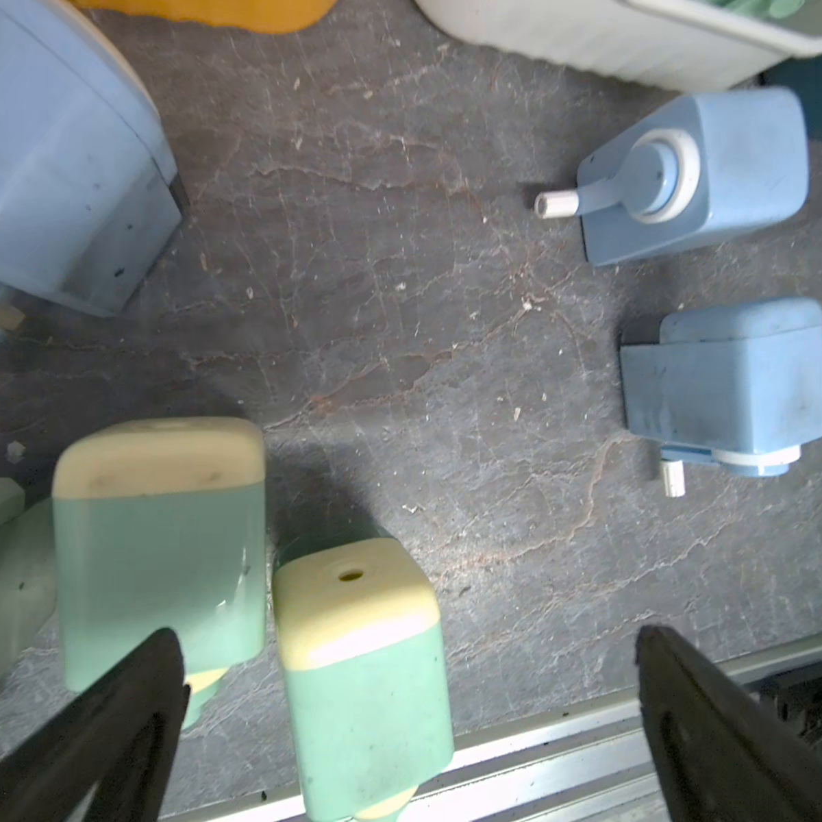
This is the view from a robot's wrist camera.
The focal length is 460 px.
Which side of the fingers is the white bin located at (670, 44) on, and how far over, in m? That's 0.126 m to the right.
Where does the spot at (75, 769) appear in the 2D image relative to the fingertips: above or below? In the 2D image, the spot at (75, 769) is below the fingertips.
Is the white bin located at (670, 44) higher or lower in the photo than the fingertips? In the photo, the white bin located at (670, 44) appears higher than the fingertips.
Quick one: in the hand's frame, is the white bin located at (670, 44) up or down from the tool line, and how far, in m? It's 0.130 m up.
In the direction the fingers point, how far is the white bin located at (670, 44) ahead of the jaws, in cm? 20.3 cm ahead.
